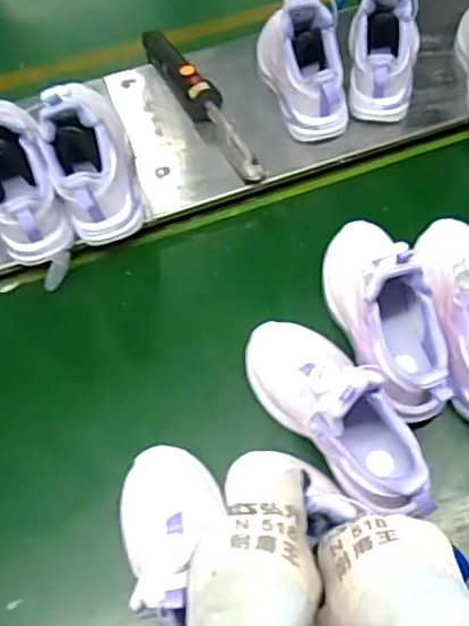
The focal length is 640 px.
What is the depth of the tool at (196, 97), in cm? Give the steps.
Edge pixels: (152, 30), (259, 183)
Physical size parallel to the image plane ≈ 21.9 cm
Size in the image = √((259 − 152)² + (183 − 30)²) = 187 px
Depth = focal length × physical size / size in the image = 640 × 21.9 / 187 = 75.0 cm
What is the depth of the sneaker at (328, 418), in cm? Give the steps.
Edge pixels: (255, 327), (433, 509)
Physical size parallel to the image plane ≈ 21.8 cm
Size in the image = √((433 − 255)² + (509 − 327)²) = 255 px
Depth = focal length × physical size / size in the image = 640 × 21.8 / 255 = 54.7 cm
